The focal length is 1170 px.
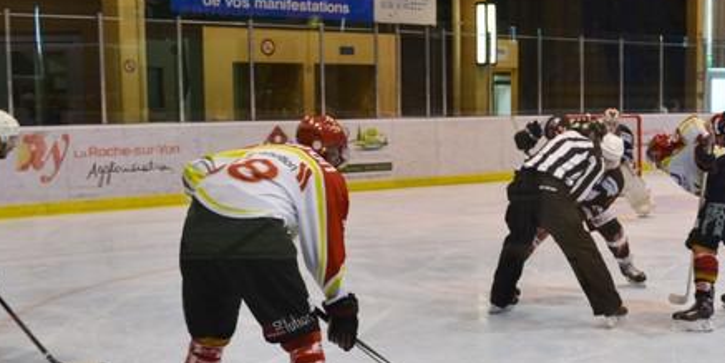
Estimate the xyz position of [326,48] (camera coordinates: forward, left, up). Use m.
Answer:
(14.84, 0.45, 1.66)

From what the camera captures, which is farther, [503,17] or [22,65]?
[503,17]

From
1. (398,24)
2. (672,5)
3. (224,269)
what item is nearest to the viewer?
(224,269)

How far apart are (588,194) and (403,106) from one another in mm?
9256

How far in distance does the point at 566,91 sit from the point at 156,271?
10.7 metres

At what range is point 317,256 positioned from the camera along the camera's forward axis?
365 cm

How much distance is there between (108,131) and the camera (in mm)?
11984

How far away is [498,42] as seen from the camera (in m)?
17.5

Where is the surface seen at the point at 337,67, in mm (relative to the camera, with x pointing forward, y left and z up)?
(14845, 305, 1433)

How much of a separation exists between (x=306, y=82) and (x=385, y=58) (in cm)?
131

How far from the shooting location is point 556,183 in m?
6.04

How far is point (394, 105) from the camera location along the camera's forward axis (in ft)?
49.7

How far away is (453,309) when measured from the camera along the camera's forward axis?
652 cm

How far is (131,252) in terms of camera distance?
8881 millimetres

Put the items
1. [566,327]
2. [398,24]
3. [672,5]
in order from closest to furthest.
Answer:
[566,327], [398,24], [672,5]

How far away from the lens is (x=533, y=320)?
20.2 feet

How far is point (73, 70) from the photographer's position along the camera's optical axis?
1277 cm

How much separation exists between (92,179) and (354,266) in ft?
14.9

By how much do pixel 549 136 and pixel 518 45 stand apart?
1095 centimetres

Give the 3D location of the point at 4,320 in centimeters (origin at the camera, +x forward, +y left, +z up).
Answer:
(637, 189, -74)

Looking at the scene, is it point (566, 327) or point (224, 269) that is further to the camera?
point (566, 327)

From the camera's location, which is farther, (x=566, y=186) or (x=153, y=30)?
(x=153, y=30)

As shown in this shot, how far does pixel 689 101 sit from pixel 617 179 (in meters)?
14.1
